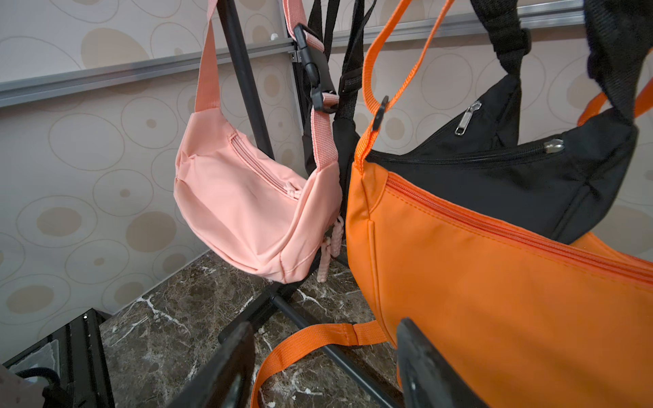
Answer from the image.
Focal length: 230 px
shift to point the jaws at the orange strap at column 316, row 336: 0.018 m to the left / 0.290 m down
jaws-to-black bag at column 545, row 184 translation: 0.190 m to the right / 0.012 m up / 0.123 m forward
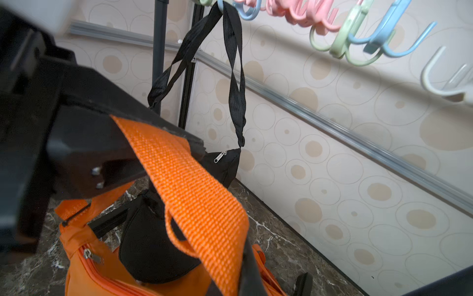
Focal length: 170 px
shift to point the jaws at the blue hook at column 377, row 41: 0.131 m to the right / 0.101 m up
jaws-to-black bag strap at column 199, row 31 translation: 0.059 m to the left / 0.123 m up / 0.244 m forward
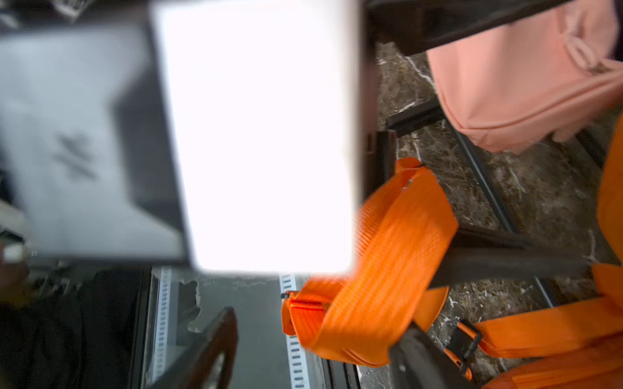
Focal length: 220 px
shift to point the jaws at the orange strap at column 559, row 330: 0.337 m to the right / 0.200 m down
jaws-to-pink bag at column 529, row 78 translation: 0.220 m to the right / 0.086 m up / 0.185 m forward
